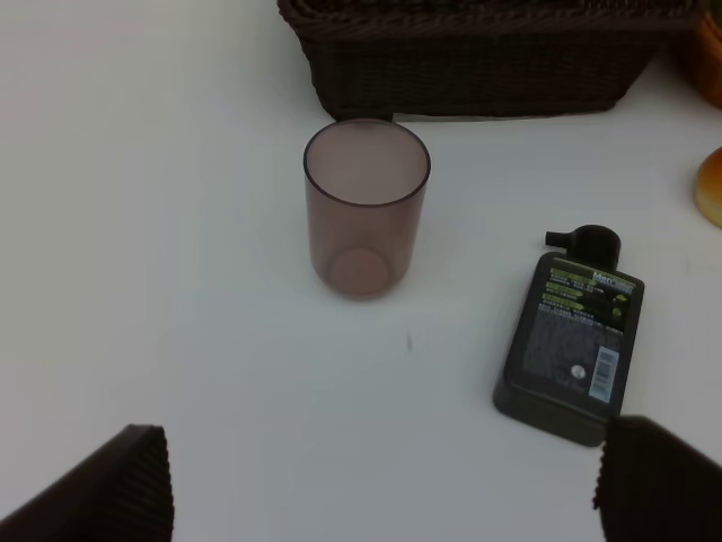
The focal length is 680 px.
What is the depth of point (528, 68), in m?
0.49
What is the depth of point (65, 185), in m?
0.48
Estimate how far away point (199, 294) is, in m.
0.43
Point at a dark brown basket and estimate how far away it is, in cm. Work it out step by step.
Location: (385, 57)
Edge pixels: (308, 59), (649, 59)
Apparent size = 649 - 308 = 341 px
Real size ≈ 24.3 cm
Depth = focal length · real size / apparent size = 680 · 24.3 / 341 = 48.5 cm
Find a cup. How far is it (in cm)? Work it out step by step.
Location: (367, 166)
Edge pixels: (367, 120), (367, 297)
Apparent size = 297 - 120 = 177 px
Real size ≈ 10.9 cm
Depth = focal length · real size / apparent size = 680 · 10.9 / 177 = 41.9 cm
